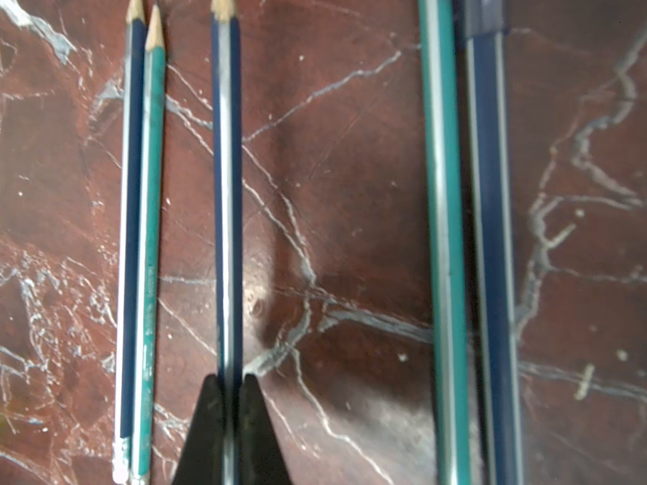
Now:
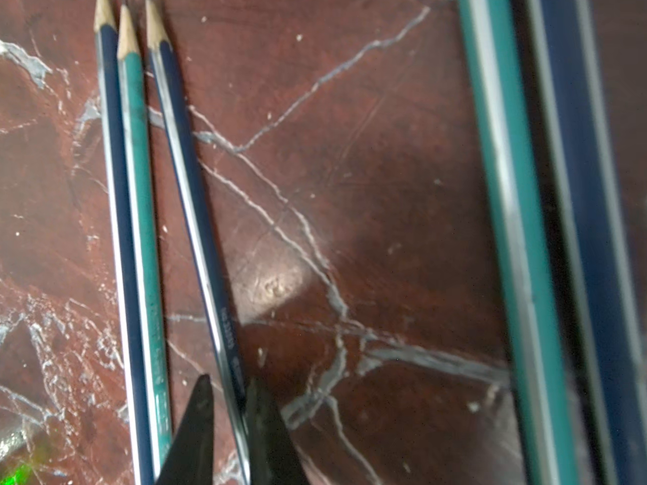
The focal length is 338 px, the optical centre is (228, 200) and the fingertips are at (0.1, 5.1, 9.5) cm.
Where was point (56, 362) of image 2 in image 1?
[45, 316]
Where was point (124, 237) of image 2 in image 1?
[131, 206]
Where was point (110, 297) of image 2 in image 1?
[108, 258]
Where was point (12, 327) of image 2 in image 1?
[3, 281]
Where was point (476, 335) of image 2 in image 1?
[410, 302]
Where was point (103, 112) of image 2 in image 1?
[124, 93]
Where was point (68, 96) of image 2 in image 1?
[90, 74]
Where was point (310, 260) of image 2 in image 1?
[290, 237]
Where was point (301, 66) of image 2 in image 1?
[300, 81]
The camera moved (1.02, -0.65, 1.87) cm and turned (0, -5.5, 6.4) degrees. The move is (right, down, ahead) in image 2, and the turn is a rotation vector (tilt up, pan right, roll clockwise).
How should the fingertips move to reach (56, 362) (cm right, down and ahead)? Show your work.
Same point in image 1: (45, 316)
Lens distortion: small
With the camera's turn undone = (45, 316) rotated by (0, 5.5, -6.4) degrees = (98, 328)
Shift in x = 98 − 56 = 42 px
Pixels from centre = 98 − 228 = -130 px
Depth = (focal length × move right − pixels from centre × move ahead) ÷ shift = (338 × 1.02 − (-130) × 1.87) ÷ 42 = (344.76 − (-243.1)) ÷ 42 = 587.86 ÷ 42 = 14.0 cm
Right of the camera ≈ -7.2 cm
Down from the camera ≈ 6.3 cm
Offset = (right, down, depth) − fingertips = (-7.2, 6.3, 14.0) − (0.1, 5.1, 9.5) = (-7.3, 1.2, 4.5) cm
If I closed now, would that point be between the fingertips? no
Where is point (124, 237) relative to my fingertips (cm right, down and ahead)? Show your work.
Same point in image 1: (131, 206)
Lens distortion: small
With the camera's turn undone = (131, 206) rotated by (0, 5.5, -6.4) degrees = (166, 215)
Shift in x = 166 − 124 = 42 px
Pixels from centre = 166 − 228 = -62 px
Depth = (focal length × move right − pixels from centre × move ahead) ÷ shift = (338 × 1.02 − (-62) × 1.87) ÷ 42 = (344.76 − (-115.94)) ÷ 42 = 460.7 ÷ 42 = 11.0 cm
Right of the camera = (x − centre x) × depth ÷ focal length = (124 − 228) × 11.0 ÷ 338 = -3.4 cm
Down from the camera = (y − centre y) × depth ÷ focal length = (237 − 200) × 11.0 ÷ 338 = 1.2 cm
Offset = (right, down, depth) − fingertips = (-3.4, 1.2, 11.0) − (0.1, 5.1, 9.5) = (-3.5, -3.9, 1.5) cm
If I closed now, would that point be between the fingertips? no
